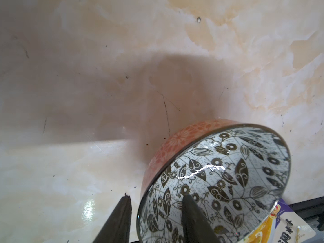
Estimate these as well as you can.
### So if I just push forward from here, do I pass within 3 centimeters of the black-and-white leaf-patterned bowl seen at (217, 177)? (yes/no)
No.

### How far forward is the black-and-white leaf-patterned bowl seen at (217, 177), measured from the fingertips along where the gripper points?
Roughly 47 millimeters ahead of the tips.

